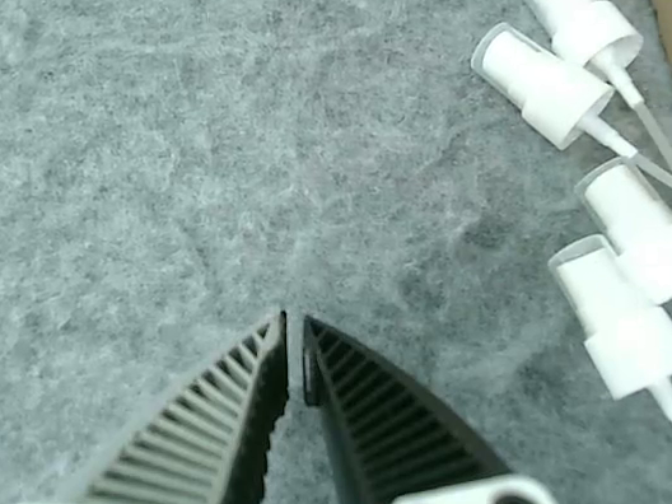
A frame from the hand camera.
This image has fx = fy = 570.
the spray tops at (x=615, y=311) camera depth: 15.3 cm
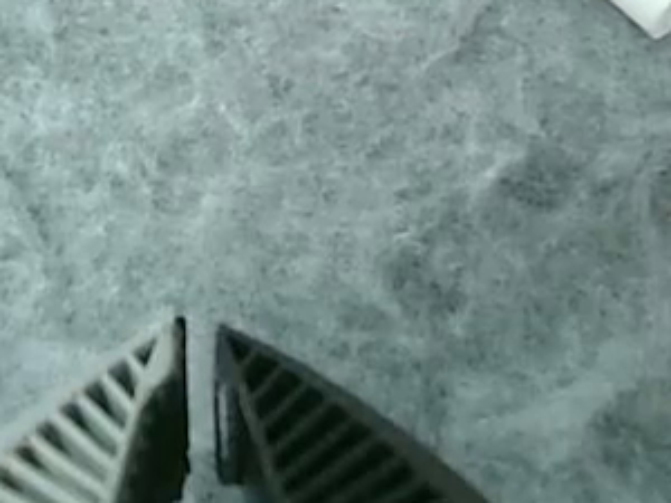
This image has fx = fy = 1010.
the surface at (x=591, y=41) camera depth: 18.6 cm
